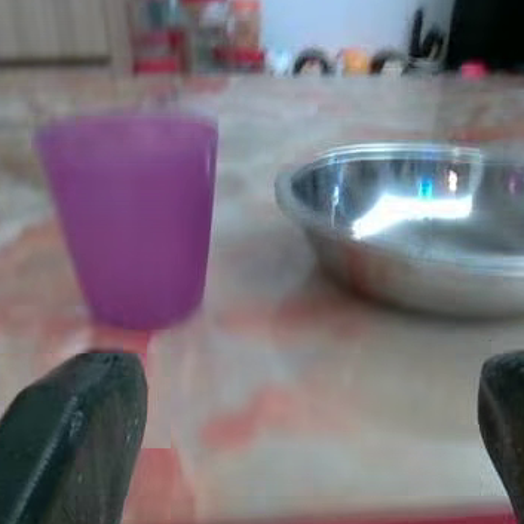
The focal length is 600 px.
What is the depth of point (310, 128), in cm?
62.4
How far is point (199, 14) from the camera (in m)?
1.376
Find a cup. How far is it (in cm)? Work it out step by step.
Location: (129, 213)
Opposite edges: (60, 221), (211, 221)
Apparent span = 211 - 60 = 151 px
Physical span ≈ 6.3 cm
Distance from the camera = focal length * physical span / apparent span = 600 * 6.3 / 151 = 25.0 cm
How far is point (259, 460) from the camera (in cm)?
20.3
